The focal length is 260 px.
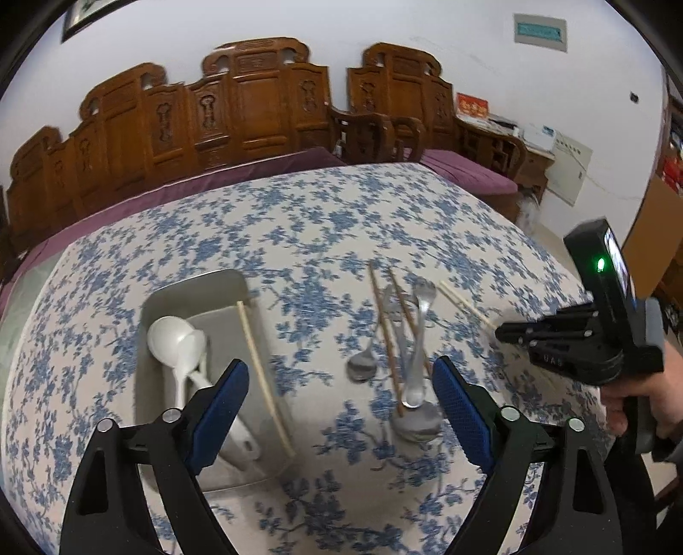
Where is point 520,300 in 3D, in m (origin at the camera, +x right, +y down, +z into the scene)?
(0.252, 0.014, 0.307)

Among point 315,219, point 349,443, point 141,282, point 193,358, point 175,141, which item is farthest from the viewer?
point 175,141

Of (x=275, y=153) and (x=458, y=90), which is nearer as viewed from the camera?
(x=275, y=153)

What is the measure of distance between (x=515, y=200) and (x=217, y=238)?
130.0cm

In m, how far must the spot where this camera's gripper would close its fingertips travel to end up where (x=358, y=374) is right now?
0.11

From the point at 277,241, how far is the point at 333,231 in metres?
0.09

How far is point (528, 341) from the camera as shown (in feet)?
0.62

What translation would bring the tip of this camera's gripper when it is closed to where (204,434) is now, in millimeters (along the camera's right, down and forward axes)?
(-44, 12, -63)

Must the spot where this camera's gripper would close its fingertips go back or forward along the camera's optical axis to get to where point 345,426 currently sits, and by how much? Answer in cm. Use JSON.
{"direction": "forward", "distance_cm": 6.9}

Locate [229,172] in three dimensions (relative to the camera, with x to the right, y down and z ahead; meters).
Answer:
(-0.468, -0.497, 0.954)

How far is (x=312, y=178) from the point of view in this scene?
1.911 ft

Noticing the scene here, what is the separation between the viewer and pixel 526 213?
138.6 cm

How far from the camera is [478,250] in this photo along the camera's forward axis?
38.8 cm

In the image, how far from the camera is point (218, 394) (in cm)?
8.4

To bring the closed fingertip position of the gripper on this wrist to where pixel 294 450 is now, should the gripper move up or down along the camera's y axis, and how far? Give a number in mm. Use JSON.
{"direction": "down", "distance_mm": 95}

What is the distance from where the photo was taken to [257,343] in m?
0.26

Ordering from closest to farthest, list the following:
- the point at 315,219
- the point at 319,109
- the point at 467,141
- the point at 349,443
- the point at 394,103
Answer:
the point at 349,443 < the point at 315,219 < the point at 319,109 < the point at 394,103 < the point at 467,141

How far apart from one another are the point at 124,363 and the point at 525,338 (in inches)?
16.68

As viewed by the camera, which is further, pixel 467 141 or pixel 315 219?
pixel 467 141

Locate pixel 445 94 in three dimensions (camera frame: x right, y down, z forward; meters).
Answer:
(0.641, -1.196, 1.181)

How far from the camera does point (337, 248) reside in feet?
1.23

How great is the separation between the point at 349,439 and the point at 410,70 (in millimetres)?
1655

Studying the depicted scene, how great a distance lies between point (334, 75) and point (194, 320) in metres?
1.36

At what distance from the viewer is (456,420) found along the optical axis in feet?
0.28

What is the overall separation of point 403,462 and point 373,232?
0.33 m

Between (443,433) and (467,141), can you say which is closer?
(443,433)

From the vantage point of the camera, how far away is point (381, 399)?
0.22m
